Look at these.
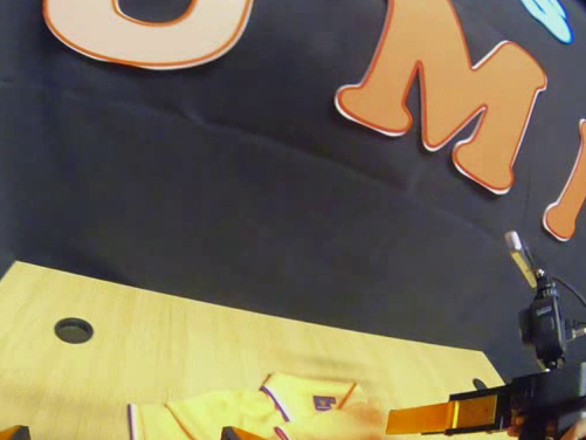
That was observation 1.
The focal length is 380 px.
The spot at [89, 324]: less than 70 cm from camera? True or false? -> True
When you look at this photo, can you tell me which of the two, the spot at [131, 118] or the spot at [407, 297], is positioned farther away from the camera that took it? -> The spot at [407, 297]
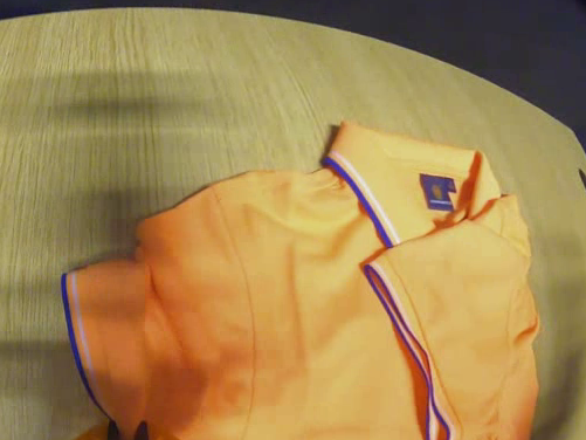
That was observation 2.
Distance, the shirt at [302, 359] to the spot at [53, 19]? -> 35.9 cm
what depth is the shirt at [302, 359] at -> 18.9 cm
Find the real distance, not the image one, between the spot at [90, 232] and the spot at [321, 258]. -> 13.3 cm
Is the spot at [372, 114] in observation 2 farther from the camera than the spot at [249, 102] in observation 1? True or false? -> False
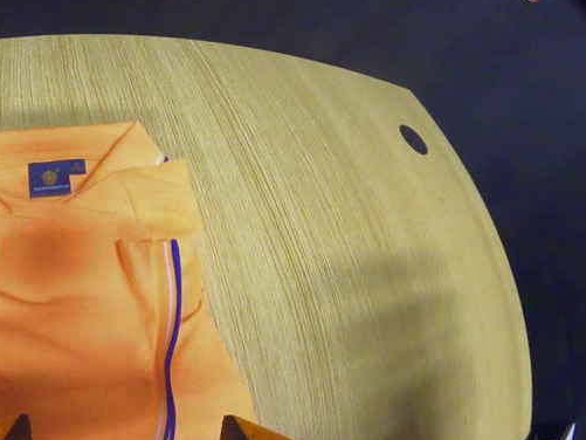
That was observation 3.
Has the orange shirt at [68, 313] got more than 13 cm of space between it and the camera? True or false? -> True
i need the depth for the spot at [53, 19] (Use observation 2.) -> 24.2 cm
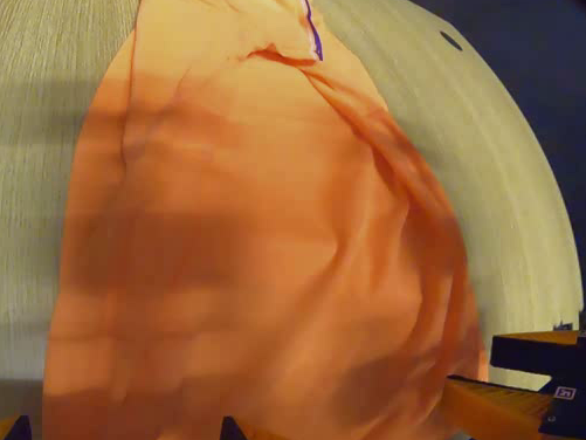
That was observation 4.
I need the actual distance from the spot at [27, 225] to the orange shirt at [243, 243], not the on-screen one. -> 11.5 cm
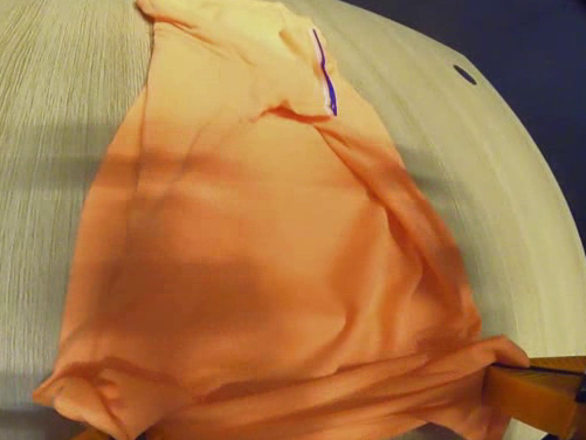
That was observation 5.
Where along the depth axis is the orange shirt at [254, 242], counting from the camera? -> 22.5 cm
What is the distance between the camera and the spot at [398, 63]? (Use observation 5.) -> 51.8 cm
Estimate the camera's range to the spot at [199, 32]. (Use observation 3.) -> 38.2 cm
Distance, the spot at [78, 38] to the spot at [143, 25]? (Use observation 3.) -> 7.1 cm
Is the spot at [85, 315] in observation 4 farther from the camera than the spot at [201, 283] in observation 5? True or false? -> False
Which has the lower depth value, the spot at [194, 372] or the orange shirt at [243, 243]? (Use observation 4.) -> The spot at [194, 372]
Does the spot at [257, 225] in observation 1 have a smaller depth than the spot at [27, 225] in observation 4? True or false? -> False
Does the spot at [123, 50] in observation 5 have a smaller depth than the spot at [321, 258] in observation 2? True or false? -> False
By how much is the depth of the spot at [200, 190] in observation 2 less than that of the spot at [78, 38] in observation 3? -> 10.0 cm
